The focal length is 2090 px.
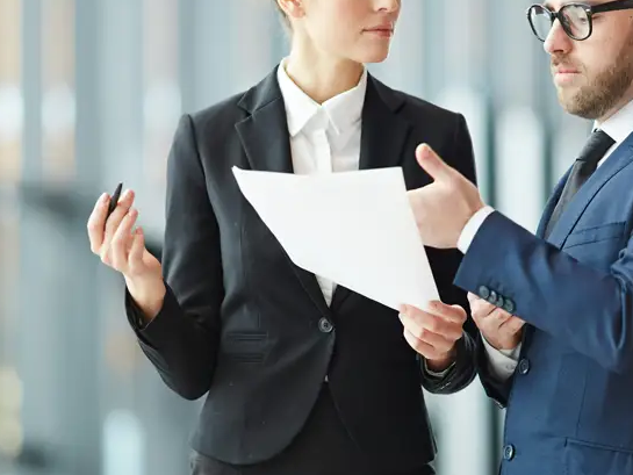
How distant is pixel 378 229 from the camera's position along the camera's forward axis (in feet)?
9.76

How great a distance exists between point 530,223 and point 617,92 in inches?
134

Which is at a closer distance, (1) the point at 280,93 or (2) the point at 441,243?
(2) the point at 441,243

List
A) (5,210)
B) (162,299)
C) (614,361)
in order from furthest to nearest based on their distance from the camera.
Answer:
1. (5,210)
2. (162,299)
3. (614,361)

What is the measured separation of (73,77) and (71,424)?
907mm

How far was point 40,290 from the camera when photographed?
5.44 metres

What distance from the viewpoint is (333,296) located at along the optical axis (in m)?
3.52

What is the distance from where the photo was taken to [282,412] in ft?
11.4

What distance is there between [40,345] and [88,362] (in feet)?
0.48

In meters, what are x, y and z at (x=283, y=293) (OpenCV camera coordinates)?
(-0.05, 0.09, 3.52)

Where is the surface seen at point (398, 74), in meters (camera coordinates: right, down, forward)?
(0.25, -0.49, 6.25)

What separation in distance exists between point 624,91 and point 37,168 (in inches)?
97.0

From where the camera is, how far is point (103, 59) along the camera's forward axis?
557cm

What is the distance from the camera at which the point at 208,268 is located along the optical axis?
12.1ft

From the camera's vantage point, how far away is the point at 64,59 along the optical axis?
18.0 feet

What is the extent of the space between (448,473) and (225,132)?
115 inches

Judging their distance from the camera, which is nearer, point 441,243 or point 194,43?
point 441,243

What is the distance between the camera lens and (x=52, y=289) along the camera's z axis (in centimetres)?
546

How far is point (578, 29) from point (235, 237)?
722 mm

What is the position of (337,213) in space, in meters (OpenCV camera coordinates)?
(0.03, -0.03, 2.99)

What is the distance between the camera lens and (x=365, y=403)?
11.5ft

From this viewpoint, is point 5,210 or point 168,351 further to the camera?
point 5,210

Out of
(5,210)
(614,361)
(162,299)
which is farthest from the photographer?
(5,210)
